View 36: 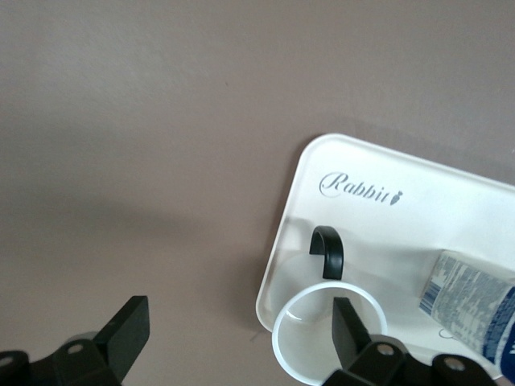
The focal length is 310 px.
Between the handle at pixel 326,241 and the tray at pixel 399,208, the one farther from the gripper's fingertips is the tray.
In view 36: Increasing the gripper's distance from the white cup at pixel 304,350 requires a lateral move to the left.
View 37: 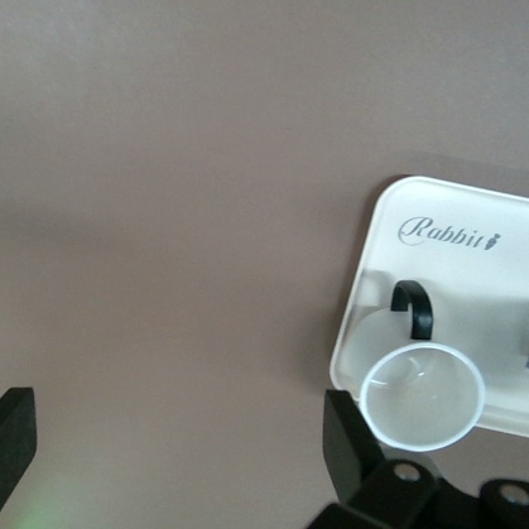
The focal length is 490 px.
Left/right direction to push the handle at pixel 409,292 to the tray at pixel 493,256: right.
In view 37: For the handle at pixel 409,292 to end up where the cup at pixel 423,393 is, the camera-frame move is 3.8 cm to the right, 10.2 cm down and 5.9 cm forward.
